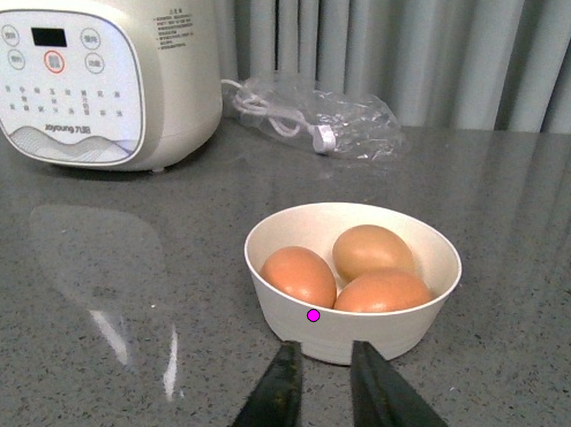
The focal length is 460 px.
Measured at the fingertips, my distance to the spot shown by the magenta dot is 12 cm.
